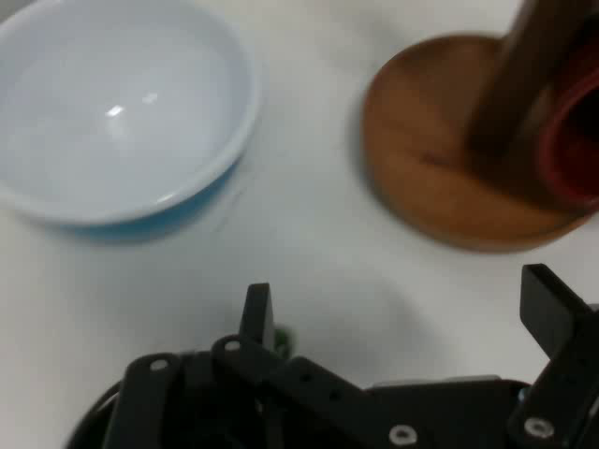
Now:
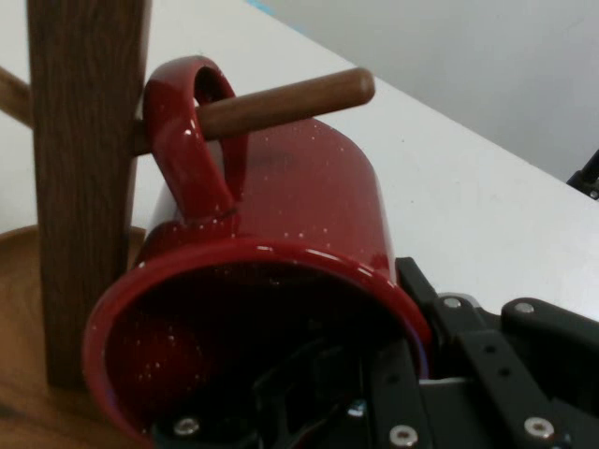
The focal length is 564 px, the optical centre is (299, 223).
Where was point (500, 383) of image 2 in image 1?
on the gripper
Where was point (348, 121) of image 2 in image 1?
out of view
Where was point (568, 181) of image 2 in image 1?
out of view
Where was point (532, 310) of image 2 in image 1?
out of view
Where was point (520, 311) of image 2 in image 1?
out of view
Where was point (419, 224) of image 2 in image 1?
out of view
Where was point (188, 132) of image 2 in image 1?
out of view
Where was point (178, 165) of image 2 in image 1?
out of view
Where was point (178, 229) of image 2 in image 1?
out of view
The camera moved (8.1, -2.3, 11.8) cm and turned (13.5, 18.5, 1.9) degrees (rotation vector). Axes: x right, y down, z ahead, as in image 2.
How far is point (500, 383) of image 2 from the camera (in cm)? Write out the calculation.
In image 1: it moves with the camera, so can't triangulate
Depth ≈ 10.6 cm
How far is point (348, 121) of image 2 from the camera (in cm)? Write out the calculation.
In image 1: out of view, so can't triangulate
Depth ≈ 43.2 cm
